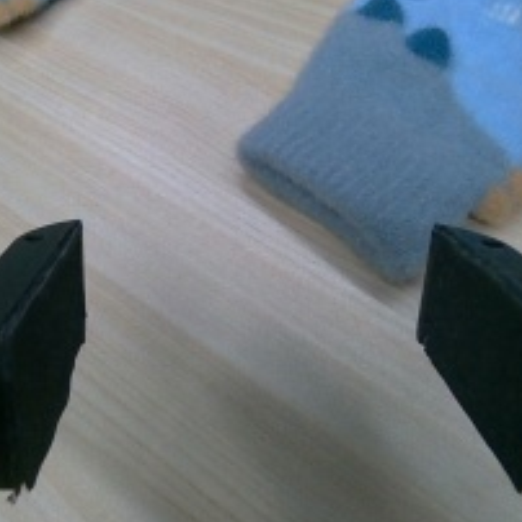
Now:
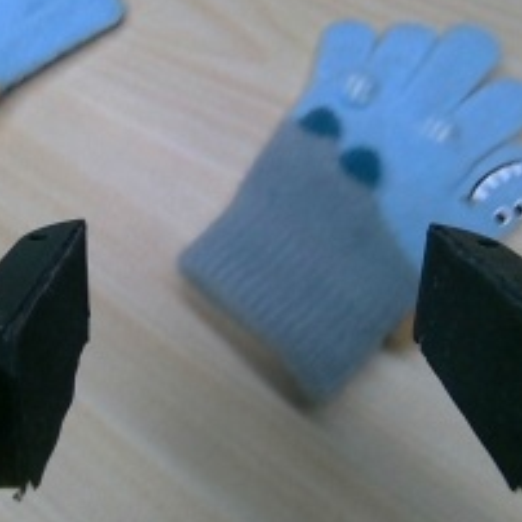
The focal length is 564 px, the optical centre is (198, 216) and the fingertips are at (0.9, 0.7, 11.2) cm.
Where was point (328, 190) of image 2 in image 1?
[394, 72]
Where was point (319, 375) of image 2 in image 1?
[401, 247]
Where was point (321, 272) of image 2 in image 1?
[396, 146]
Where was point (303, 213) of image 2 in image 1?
[371, 93]
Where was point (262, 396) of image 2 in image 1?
[333, 281]
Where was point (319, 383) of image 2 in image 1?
[402, 256]
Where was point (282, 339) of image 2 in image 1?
[359, 210]
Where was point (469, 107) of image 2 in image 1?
out of view
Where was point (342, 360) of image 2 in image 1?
[426, 231]
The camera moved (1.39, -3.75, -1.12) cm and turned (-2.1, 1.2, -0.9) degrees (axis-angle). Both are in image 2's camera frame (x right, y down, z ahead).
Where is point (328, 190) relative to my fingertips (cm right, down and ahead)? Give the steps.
In image 1: (394, 72)
Lens distortion: small
Without the rotation = (394, 72) rotated by (2.1, -1.2, 0.9) degrees = (385, 54)
Shift in y = 54 - 190 = -136 px
Pixels from centre = 54 - 216 = -162 px
Depth = (focal length · move down - pixels from centre · move ahead) / shift = (564 · (-3.75) - (-162) · (-1.12)) / (-136) = (-2115 - 181.44) / (-136) = -2296.44 / (-136) = 16.9 cm
Right of the camera = (x - centre x) · depth / focal length = (328 - 198) · 16.9 / 564 = 3.9 cm
Down from the camera = (y - centre y) · depth / focal length = (190 - 216) · 16.9 / 564 = -0.8 cm
Offset = (right, down, depth) - fingertips = (3.9, -0.8, 16.9) - (0.9, 0.7, 11.2) = (3.0, -1.5, 5.7) cm
Would the fingertips close on that exact spot? no
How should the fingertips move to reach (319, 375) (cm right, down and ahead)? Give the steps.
In image 1: (401, 247)
Lens distortion: small
Without the rotation = (401, 247) rotated by (2.1, -1.2, 0.9) degrees = (387, 229)
Shift in y = 229 - 375 = -146 px
Pixels from centre = 229 - 216 = 13 px
Depth = (focal length · move down - pixels from centre · move ahead) / shift = (564 · (-3.75) - 13 · (-1.12)) / (-146) = (-2115 - (-14.56)) / (-146) = -2100.44 / (-146) = 14.4 cm
Right of the camera = (x - centre x) · depth / focal length = (319 - 198) · 14.4 / 564 = 3.1 cm
Down from the camera = (y - centre y) · depth / focal length = (375 - 216) · 14.4 / 564 = 4.1 cm
Offset = (right, down, depth) - fingertips = (3.1, 4.1, 14.4) - (0.9, 0.7, 11.2) = (2.2, 3.4, 3.2) cm
Would the fingertips close on that exact spot? no
